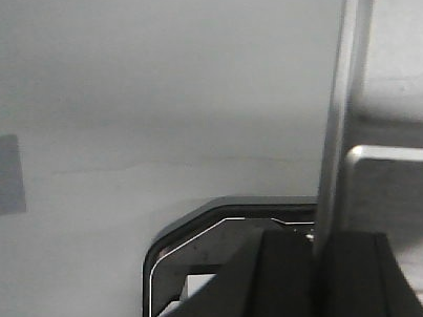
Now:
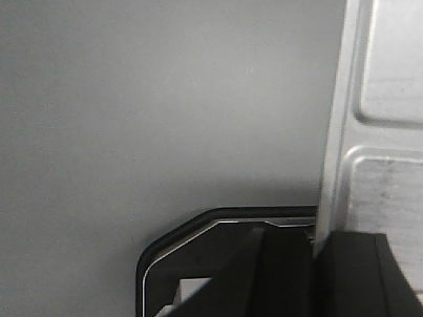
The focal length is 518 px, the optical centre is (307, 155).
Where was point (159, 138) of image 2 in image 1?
[165, 135]
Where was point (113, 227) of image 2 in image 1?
[120, 224]
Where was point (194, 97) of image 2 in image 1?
[200, 94]
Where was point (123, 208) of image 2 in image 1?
[129, 205]
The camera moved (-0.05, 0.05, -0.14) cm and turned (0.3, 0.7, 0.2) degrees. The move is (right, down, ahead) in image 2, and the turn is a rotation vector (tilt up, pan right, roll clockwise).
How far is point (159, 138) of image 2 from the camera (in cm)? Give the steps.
Same point in image 1: (165, 135)
Lens distortion: small
Without the rotation = (165, 135) rotated by (-0.3, -0.7, -0.2) degrees = (158, 138)
Shift in x = 158 - 159 = -1 px, too small to triangulate
Depth by eye ≈ 91.7 cm
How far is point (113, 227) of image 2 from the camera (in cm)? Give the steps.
Same point in image 1: (120, 224)
Lens distortion: small
Without the rotation = (120, 224) rotated by (-0.3, -0.7, -0.2) degrees = (113, 228)
Shift in y = 228 - 227 = 1 px, too small to triangulate
Depth by eye ≈ 93.6 cm
